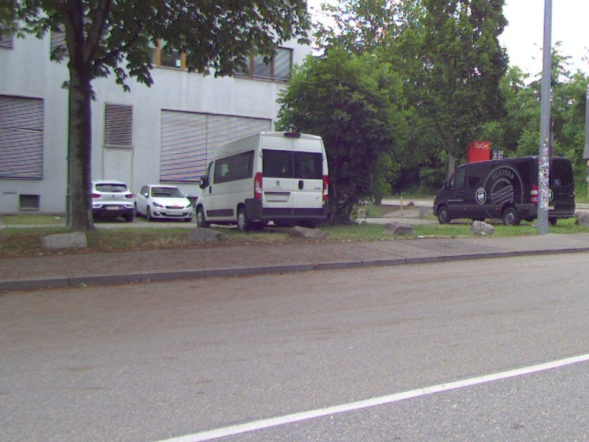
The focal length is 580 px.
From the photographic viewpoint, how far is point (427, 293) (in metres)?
8.09

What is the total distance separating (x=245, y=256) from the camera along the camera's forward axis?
36.1 feet

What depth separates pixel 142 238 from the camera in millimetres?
12560

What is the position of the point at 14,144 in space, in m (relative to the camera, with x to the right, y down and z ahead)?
(-11.98, -3.24, 26.64)

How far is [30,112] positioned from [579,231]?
2300 cm

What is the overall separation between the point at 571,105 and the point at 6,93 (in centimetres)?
4404

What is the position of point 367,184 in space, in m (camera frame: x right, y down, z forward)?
(2.44, -1.14, 19.13)

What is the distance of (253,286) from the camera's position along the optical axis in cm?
866

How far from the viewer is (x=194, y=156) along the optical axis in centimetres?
2999

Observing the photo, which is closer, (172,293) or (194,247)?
(172,293)

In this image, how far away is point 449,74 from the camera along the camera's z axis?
26.6m

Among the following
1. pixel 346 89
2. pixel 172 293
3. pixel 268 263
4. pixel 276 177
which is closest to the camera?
pixel 172 293

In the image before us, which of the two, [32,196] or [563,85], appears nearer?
[32,196]

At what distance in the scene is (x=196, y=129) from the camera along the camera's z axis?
2996 centimetres

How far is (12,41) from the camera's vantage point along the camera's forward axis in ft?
86.2

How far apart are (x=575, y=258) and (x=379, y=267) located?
446cm

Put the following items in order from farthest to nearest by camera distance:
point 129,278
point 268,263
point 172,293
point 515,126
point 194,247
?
point 515,126 → point 194,247 → point 268,263 → point 129,278 → point 172,293

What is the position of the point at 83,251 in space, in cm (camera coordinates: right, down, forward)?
(-382, 53, 1121)

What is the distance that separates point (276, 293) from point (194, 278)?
169cm

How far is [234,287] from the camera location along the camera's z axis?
8682 millimetres

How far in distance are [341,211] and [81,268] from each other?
35.2ft

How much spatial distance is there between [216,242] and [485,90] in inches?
795

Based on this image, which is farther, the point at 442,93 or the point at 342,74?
the point at 442,93
